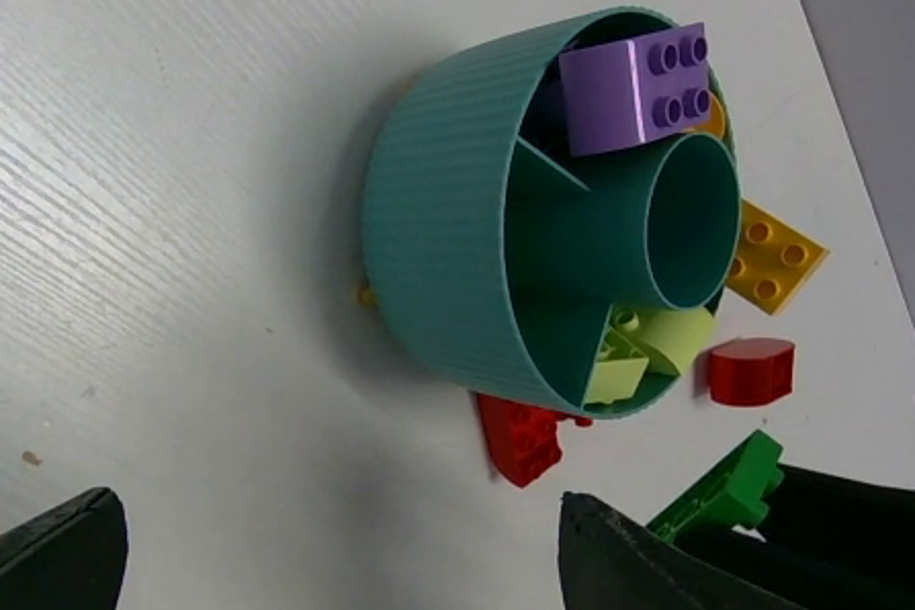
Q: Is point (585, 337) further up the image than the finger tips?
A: yes
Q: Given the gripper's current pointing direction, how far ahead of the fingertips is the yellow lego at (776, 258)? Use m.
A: 0.169m
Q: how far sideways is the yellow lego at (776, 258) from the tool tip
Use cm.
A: right: 16.6cm
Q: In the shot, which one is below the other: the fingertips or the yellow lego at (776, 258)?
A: the fingertips
